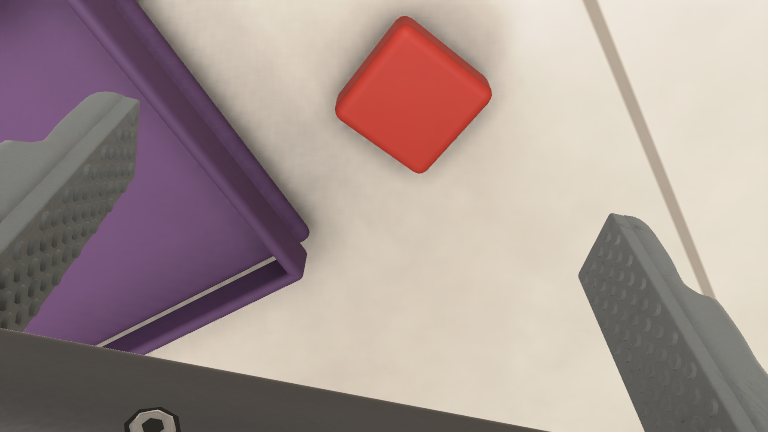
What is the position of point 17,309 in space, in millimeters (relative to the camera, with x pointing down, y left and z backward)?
(14, 57, -99)

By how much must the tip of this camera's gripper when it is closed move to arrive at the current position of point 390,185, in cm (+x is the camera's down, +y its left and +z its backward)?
(-0.7, -0.4, -10.8)

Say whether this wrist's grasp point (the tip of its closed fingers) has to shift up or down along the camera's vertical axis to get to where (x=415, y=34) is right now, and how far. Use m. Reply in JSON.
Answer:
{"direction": "up", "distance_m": 0.055}

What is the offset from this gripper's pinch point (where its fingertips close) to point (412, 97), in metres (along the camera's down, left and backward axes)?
(-0.036, -0.012, -0.070)

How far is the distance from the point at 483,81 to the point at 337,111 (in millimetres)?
52

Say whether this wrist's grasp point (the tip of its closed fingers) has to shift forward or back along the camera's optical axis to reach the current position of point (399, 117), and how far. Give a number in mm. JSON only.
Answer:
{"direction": "forward", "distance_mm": 74}

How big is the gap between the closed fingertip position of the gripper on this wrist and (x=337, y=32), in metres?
0.098

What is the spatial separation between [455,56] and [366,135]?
4.2 centimetres

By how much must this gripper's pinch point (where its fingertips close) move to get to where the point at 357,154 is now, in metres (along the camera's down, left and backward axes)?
(-0.019, 0.009, -0.101)

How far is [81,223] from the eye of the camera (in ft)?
0.393

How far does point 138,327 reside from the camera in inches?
11.85

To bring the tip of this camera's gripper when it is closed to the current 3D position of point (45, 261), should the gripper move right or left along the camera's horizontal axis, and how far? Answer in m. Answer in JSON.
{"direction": "left", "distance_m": 0.053}

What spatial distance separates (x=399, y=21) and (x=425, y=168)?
53 mm

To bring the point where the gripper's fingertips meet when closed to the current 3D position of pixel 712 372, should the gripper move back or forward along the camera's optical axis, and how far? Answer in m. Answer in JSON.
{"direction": "back", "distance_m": 0.043}

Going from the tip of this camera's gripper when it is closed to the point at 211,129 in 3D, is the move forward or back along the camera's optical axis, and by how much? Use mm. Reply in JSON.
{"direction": "forward", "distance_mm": 76}

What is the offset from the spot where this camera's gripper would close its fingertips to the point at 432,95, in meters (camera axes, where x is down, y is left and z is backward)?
(-0.037, -0.019, -0.070)

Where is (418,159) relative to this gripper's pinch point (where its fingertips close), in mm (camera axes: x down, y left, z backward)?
(-15, -14, -82)

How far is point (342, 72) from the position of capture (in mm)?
237

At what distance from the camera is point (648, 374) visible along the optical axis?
4.86 inches

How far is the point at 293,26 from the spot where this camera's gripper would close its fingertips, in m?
0.102
